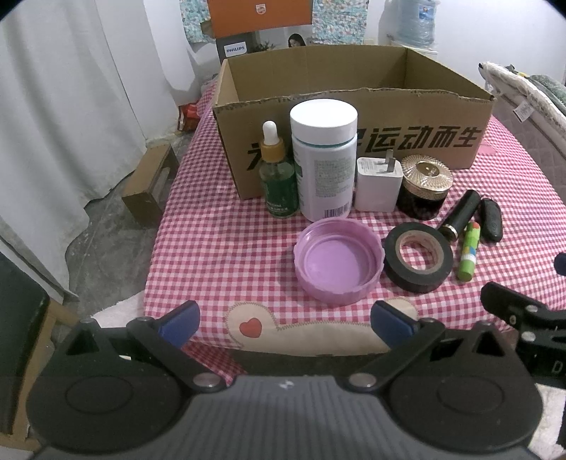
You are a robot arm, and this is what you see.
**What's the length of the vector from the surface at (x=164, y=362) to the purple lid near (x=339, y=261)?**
7.3 inches

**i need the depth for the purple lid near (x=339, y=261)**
9.1 inches

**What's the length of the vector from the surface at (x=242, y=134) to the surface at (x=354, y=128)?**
4.0 inches

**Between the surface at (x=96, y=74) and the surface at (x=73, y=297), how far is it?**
39.8 inches

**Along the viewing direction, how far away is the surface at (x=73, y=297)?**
29.5 inches

